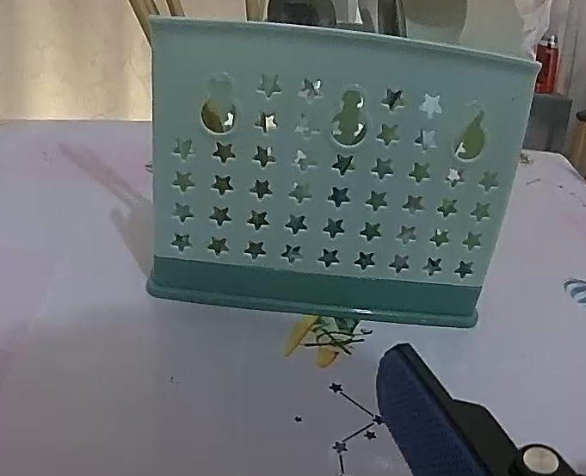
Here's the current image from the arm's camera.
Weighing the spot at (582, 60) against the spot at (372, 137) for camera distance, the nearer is the spot at (372, 137).
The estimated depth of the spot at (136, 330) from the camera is 0.249 m.
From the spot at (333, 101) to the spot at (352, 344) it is 0.118 m.
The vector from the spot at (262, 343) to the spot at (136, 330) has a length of 0.062 m.
